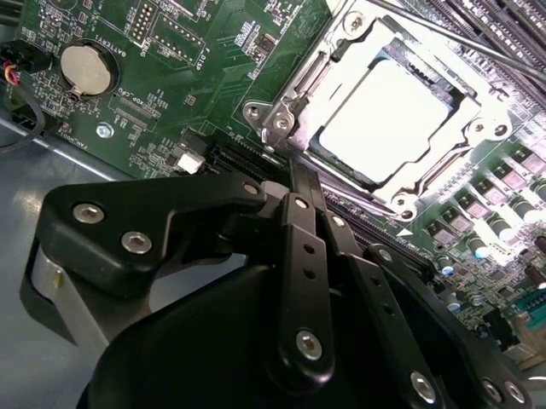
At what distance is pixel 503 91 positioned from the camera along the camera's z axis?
5.28 inches

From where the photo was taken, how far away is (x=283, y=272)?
0.269 ft

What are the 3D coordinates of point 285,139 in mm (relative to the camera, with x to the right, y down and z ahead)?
(6, -28, 150)

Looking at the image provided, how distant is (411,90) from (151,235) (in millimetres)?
112

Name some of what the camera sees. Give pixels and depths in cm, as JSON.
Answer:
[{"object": "green motherboard", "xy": [188, 85], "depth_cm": 14.4}, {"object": "socket", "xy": [388, 115], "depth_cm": 13.9}]

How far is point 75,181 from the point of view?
15.2cm

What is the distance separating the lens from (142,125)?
154 mm

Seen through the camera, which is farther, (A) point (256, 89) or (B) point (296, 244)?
(A) point (256, 89)

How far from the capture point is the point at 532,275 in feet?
0.62

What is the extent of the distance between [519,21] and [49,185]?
204 millimetres

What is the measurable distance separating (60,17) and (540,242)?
25.0 centimetres

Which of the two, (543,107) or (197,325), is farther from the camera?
(543,107)

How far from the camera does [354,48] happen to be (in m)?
0.13

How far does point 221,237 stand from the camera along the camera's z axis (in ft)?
0.36

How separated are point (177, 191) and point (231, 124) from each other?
0.07 meters

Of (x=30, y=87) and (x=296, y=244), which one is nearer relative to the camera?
(x=296, y=244)

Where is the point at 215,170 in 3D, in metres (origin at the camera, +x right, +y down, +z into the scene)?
(-0.027, -0.015, 0.160)

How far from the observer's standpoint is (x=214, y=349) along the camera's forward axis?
6.5cm
